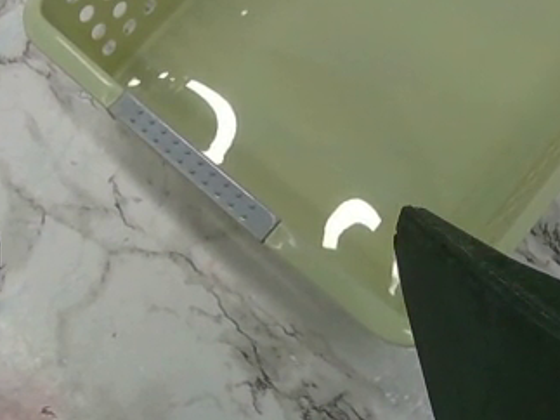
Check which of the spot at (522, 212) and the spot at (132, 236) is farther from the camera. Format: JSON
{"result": "spot at (132, 236)"}

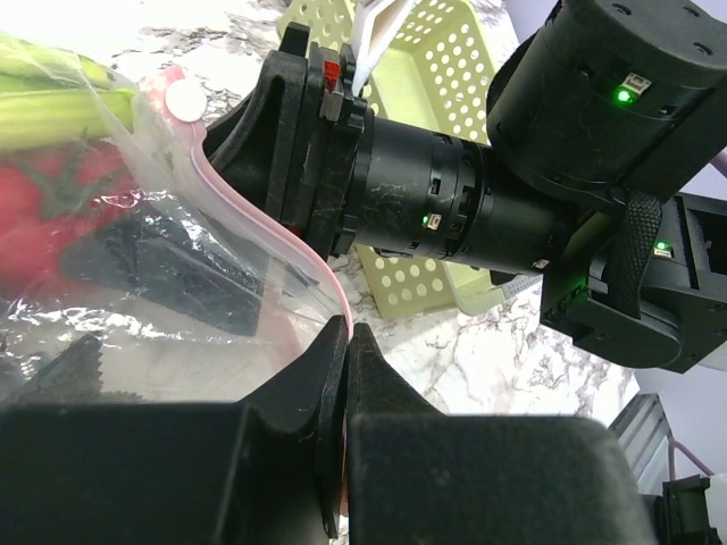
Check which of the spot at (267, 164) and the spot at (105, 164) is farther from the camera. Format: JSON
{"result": "spot at (105, 164)"}

